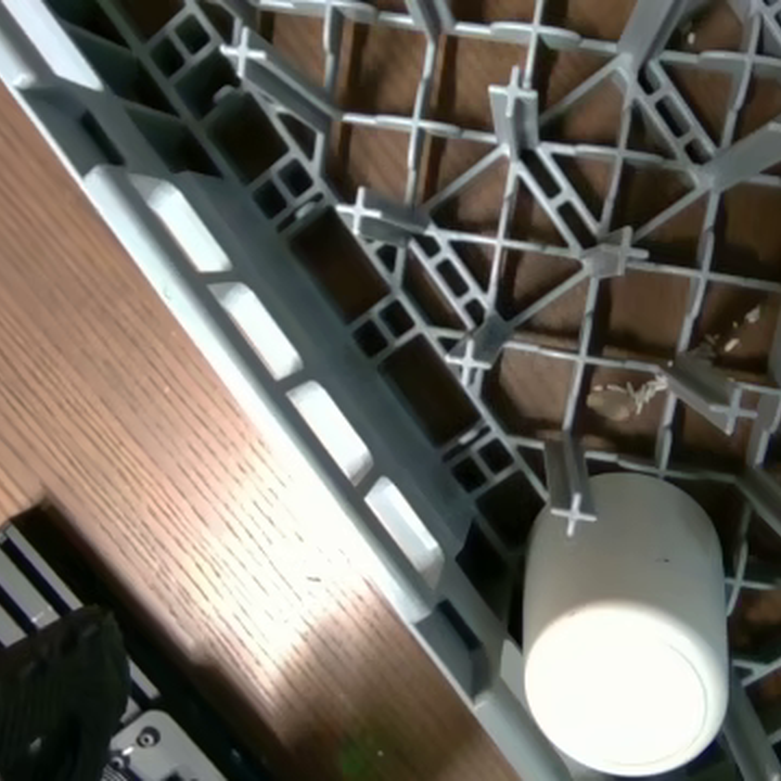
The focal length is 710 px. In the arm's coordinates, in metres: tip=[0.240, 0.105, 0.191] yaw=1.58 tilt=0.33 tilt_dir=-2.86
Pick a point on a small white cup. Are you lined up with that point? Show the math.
Small white cup: pixel (623, 582)
Where the gripper would land: (495, 408)
Gap right in the picture ≈ 0.041 m
Gap up in the picture ≈ -0.037 m
Picture right, in the arm's axes = (cos(yaw), sin(yaw)) = (cos(1.58), sin(1.58)) = (-0.009, 1.000)
Picture up, in the arm's axes = (-sin(yaw), cos(yaw)) = (-1.000, -0.009)
Move = gap right * picture right + gap up * picture up = 0.041 * (-0.009, 1.000) + (-0.037) * (-1.000, -0.009) = (0.037, 0.041) m
Goal = tip + move = (0.240, 0.105) + (0.037, 0.041) = (0.277, 0.146) m
Length of the move = sqrt(0.037^2 + 0.041^2) = 0.055 m
Lined up (within 0.02 m)? 0.055 >= 0.02, so no
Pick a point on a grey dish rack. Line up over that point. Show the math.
Grey dish rack: pixel (174, 63)
Where the gripper would land: (495, 408)
Gap right in the picture ≈ -0.129 m
Gap up in the picture ≈ 0.136 m
Picture right, in the arm's axes = (cos(yaw), sin(yaw)) = (cos(1.58), sin(1.58)) = (-0.009, 1.000)
Picture up, in the arm's axes = (-sin(yaw), cos(yaw)) = (-1.000, -0.009)
Move = gap right * picture right + gap up * picture up = -0.129 * (-0.009, 1.000) + 0.136 * (-1.000, -0.009) = (-0.135, -0.130) m
Goal = tip + move = (0.240, 0.105) + (-0.135, -0.130) = (0.105, -0.025) m
Length of the move = sqrt((-0.135)^2 + (-0.130)^2) = 0.187 m
Lined up to begin with (within 0.02 m)? 0.187 >= 0.02, so no
